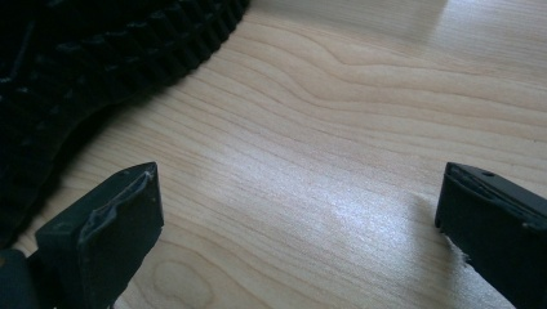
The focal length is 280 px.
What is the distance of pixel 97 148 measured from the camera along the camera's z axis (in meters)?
0.13

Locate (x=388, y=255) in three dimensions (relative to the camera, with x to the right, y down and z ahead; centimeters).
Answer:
(4.0, 3.5, 9.7)

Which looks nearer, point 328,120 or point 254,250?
point 254,250

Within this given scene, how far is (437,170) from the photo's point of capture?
0.355ft

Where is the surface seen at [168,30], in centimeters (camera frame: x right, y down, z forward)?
(-4.7, -5.6, 12.6)

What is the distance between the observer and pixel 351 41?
0.476 ft

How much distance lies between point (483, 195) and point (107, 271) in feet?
0.29

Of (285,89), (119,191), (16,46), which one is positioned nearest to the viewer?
(119,191)

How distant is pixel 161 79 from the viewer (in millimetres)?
136

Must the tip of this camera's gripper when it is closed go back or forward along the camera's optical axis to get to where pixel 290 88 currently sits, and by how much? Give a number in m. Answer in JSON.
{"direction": "forward", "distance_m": 0.024}

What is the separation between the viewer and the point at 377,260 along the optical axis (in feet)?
0.32

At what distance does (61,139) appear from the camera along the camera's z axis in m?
0.12

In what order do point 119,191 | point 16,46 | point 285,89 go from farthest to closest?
point 285,89
point 16,46
point 119,191

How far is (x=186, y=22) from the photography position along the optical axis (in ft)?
0.43

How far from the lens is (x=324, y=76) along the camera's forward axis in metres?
0.14

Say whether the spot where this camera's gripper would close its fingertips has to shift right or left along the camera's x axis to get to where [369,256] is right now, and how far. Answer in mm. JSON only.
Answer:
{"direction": "right", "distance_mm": 25}

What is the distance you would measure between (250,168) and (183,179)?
0.03 meters

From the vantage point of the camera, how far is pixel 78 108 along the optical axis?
0.12 metres

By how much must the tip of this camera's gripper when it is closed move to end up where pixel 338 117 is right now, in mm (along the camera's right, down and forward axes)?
(20, -23, 12)

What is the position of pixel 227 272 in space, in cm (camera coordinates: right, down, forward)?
(-1.6, 4.3, 10.1)

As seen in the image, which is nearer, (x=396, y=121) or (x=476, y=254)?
(x=476, y=254)

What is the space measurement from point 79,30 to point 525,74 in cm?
18.5

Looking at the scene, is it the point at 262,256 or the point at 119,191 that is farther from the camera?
the point at 262,256

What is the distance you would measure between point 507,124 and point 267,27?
124mm

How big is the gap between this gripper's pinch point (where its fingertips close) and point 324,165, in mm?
13

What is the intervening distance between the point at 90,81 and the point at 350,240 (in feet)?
0.40

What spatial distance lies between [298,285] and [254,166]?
0.160 feet
